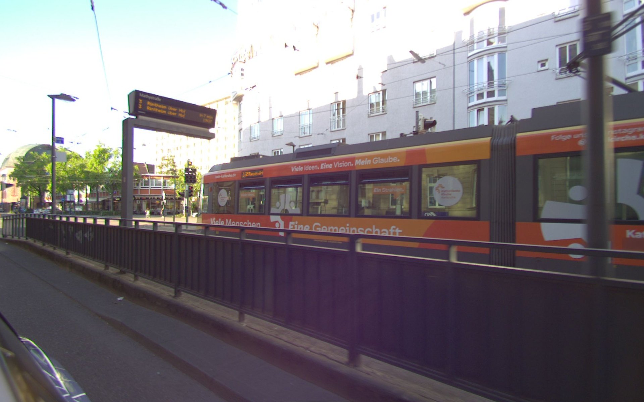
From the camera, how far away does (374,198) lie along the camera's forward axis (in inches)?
344

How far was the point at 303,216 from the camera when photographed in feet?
33.7

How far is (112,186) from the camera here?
65.2m

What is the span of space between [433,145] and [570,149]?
100 inches

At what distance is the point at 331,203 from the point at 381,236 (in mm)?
2958

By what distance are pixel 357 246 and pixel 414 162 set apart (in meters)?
2.60

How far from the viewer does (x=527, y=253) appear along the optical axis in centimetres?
639

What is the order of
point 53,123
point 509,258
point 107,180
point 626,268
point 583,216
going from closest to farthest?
point 626,268, point 583,216, point 509,258, point 53,123, point 107,180

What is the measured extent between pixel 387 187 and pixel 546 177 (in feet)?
11.0

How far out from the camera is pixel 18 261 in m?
8.89

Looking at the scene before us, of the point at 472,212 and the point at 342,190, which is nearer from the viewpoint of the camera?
the point at 472,212

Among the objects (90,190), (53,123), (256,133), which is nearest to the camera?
(53,123)

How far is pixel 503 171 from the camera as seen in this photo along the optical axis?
22.4 feet

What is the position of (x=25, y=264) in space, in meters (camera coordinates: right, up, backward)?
(-7.33, -1.58, -8.41)

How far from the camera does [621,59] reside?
1.59 meters

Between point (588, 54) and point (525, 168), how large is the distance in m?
5.51

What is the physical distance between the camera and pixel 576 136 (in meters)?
5.99

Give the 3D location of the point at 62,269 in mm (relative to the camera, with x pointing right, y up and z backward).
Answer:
(-5726, -1519, -7528)

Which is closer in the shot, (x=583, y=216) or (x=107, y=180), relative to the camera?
(x=583, y=216)

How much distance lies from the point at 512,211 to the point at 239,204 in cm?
884

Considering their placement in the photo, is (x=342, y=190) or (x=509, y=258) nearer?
(x=509, y=258)

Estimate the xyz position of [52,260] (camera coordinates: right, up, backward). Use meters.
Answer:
(-6.69, -1.50, -8.47)

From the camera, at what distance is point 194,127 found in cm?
679
